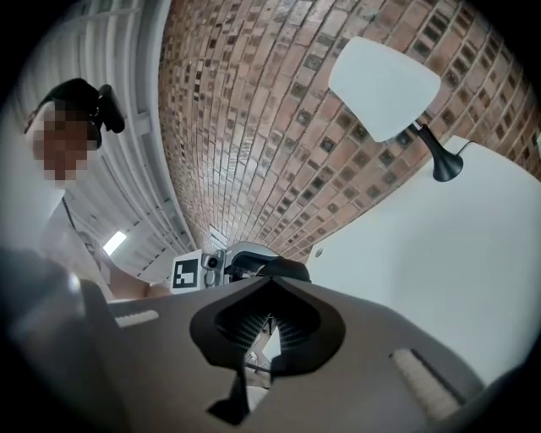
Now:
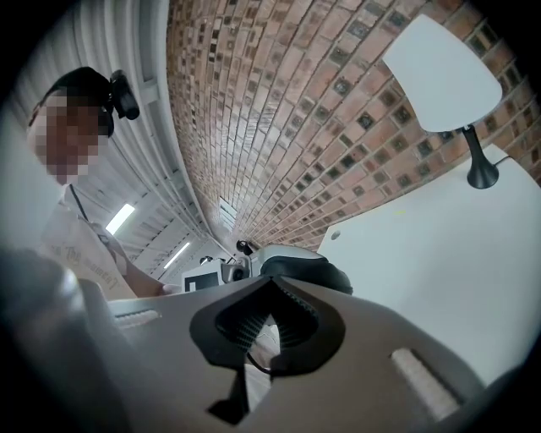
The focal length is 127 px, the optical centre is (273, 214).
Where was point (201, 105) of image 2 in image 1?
[189, 140]
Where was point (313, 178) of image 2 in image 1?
[290, 201]
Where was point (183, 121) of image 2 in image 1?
[174, 153]
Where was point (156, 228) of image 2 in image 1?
[148, 258]
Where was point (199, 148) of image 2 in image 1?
[189, 179]
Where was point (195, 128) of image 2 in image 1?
[184, 161]
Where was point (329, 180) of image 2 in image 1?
[305, 202]
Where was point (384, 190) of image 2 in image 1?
[356, 204]
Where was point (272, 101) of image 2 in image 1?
[248, 136]
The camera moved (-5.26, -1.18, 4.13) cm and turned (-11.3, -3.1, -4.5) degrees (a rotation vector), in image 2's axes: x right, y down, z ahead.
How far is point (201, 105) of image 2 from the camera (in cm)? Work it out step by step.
In image 1: (189, 140)
Lens distortion: too large to triangulate
Depth ≈ 59.0 cm
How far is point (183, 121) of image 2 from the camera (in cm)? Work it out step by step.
In image 1: (174, 153)
Lens distortion: too large to triangulate
Depth ≈ 80.8 cm
